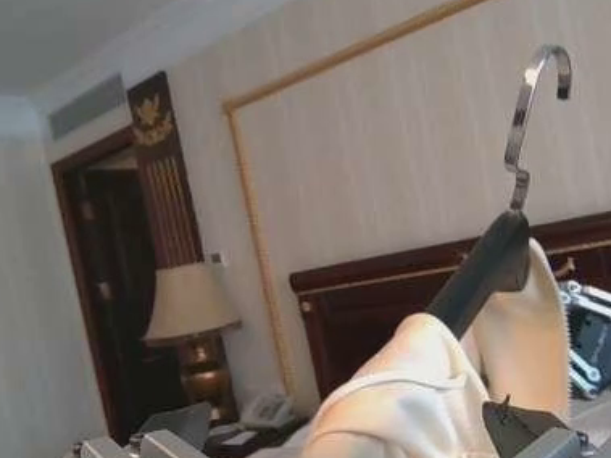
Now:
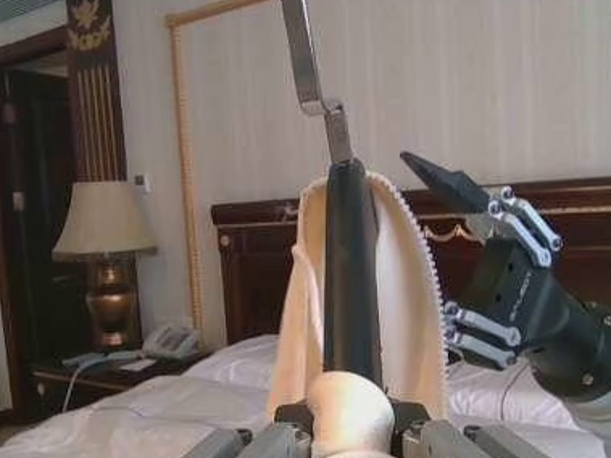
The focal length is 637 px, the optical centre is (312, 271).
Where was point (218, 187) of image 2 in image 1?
[293, 256]
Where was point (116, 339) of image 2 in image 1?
[214, 414]
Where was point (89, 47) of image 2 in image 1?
[155, 141]
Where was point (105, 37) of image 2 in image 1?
[168, 131]
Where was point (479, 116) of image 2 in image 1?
[541, 155]
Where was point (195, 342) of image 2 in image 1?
[290, 409]
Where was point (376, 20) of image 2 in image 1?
[424, 77]
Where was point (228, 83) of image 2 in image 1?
[289, 156]
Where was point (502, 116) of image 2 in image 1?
[564, 152]
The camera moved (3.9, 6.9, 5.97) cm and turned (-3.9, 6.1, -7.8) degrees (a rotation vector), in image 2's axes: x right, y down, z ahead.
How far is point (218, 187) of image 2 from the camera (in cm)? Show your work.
Same point in image 1: (293, 256)
Lens distortion: small
With the camera's turn undone = (293, 256) rotated by (3.9, -6.1, 7.8) degrees = (230, 205)
Parallax in y = 205 - 187 = 18 px
Pixels from centre = 205 - 271 = -66 px
Depth = (focal length × move down - pixels from centre × move ahead) / parallax = (637 × 6.9 - (-66) × 5.97) / 18 = (4395.3 - (-394.02)) / 18 = 4789.32 / 18 = 266.1 cm
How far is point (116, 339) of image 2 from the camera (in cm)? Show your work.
Same point in image 1: (214, 414)
Lens distortion: small
With the camera's turn undone = (214, 414) rotated by (3.9, -6.1, 7.8) degrees = (129, 353)
Parallax in y = 353 - 339 = 14 px
Pixels from centre = 353 - 271 = 82 px
Depth = (focal length × move down - pixels from centre × move ahead) / parallax = (637 × 6.9 - 82 × 5.97) / 14 = (4395.3 - 489.54) / 14 = 3905.76 / 14 = 279.0 cm
